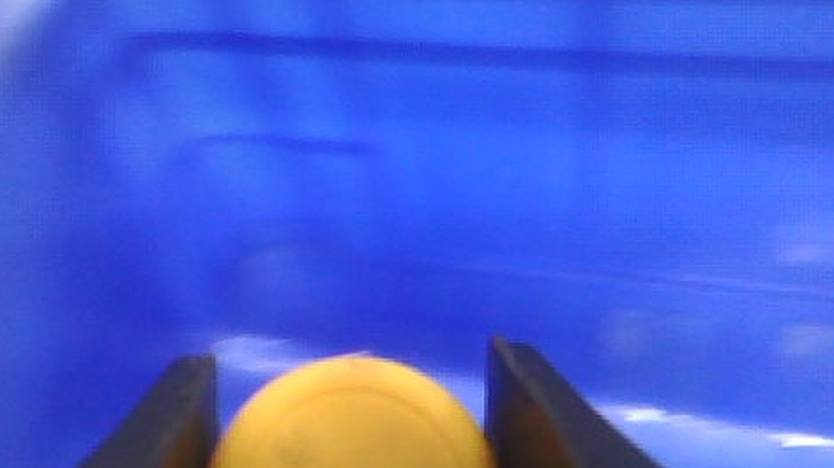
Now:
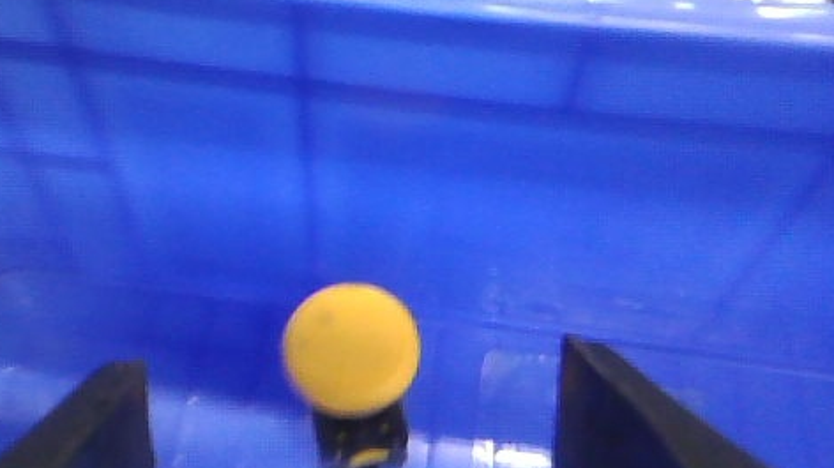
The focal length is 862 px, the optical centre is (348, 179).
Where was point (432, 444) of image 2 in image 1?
[726, 424]
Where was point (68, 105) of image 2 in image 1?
[335, 93]
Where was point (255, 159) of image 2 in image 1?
[528, 136]
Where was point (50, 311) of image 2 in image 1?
[312, 285]
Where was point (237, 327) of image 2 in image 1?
[499, 298]
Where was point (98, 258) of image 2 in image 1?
[356, 233]
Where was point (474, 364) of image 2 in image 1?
[766, 336]
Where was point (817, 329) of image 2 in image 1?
out of view
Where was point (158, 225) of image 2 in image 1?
[419, 202]
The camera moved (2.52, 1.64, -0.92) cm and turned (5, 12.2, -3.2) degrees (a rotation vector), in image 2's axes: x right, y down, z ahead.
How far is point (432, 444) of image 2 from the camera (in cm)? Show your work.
In image 1: (726, 424)
Lens distortion: small
Corrected for the turn = (726, 424) rotated by (-5, -12.2, 3.2) degrees = (515, 504)
Parallax in x = 515 - 432 = 83 px
Pixels from centre = 515 - 348 = 167 px
Depth = (focal length × move right - pixels from centre × move ahead) / parallax = (862 × 2.52 - 167 × (-0.92)) / 83 = (2172.24 - (-153.64)) / 83 = 2325.88 / 83 = 28.0 cm
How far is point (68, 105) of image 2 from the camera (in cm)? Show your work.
In image 1: (335, 93)
Lens distortion: small
Corrected for the turn = (335, 93) rotated by (-5, -12.2, 3.2) degrees = (151, 162)
Parallax in x = 151 - 68 = 83 px
Pixels from centre = 151 - 348 = -197 px
Depth = (focal length × move right - pixels from centre × move ahead) / parallax = (862 × 2.52 - (-197) × (-0.92)) / 83 = (2172.24 - 181.24) / 83 = 1991 / 83 = 24.0 cm
